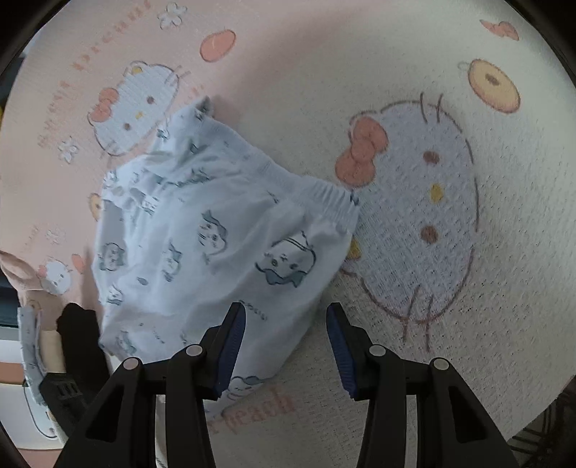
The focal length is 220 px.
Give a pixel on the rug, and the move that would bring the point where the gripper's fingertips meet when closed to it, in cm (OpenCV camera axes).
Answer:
[468,288], offset (9.3, -1.5, -4.4)

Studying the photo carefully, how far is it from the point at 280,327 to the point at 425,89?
0.19 meters

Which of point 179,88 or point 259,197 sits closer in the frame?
point 259,197

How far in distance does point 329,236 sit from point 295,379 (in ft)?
0.31

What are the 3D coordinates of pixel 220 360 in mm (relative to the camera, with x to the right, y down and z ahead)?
(-25, 43, 74)

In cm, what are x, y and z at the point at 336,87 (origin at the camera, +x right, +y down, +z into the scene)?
(3.8, -12.2, 13.4)

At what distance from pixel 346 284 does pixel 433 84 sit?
15.4 cm

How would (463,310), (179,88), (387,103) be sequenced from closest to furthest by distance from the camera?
(463,310)
(387,103)
(179,88)

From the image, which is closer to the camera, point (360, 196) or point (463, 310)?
point (463, 310)

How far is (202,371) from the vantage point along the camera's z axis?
0.223 feet

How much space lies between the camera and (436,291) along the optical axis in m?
0.09

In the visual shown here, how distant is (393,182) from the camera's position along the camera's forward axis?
0.11 m

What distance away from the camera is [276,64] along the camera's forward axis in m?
0.17

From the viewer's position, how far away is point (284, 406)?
0.428 feet

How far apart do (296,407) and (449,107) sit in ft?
0.75

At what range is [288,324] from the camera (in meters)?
0.12

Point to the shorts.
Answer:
[202,245]

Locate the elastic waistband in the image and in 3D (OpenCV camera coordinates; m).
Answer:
(324, 198), at (0.023, -0.029, 0.130)

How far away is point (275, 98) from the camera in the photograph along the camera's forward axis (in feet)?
0.53

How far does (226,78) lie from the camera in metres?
0.21
